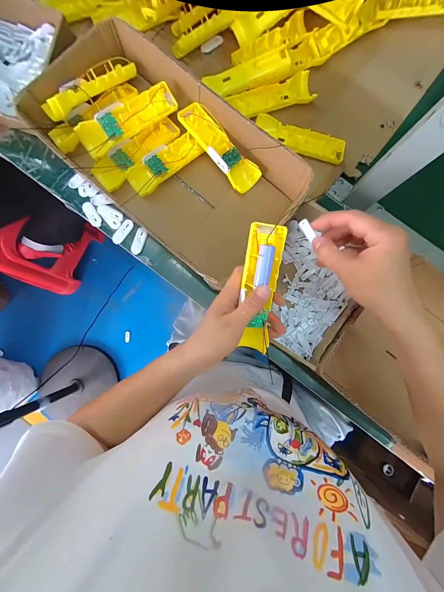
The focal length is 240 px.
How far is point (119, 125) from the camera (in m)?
0.376
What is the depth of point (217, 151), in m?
0.386
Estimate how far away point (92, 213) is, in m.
0.436
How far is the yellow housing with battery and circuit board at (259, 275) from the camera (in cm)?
29.7
